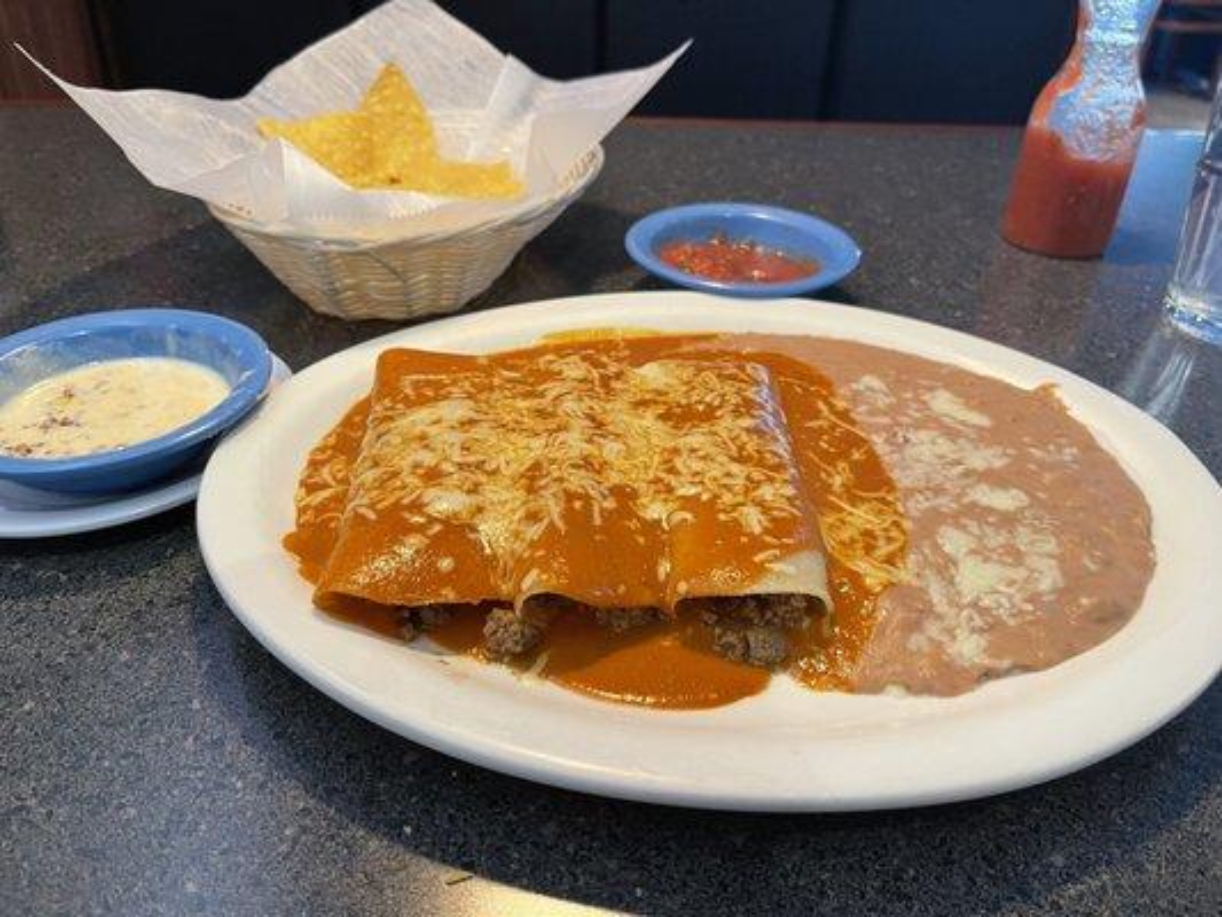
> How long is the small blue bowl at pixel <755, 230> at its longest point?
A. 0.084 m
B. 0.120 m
B
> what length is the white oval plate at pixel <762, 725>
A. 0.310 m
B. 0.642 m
A
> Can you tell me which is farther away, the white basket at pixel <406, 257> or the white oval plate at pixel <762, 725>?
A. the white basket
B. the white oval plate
A
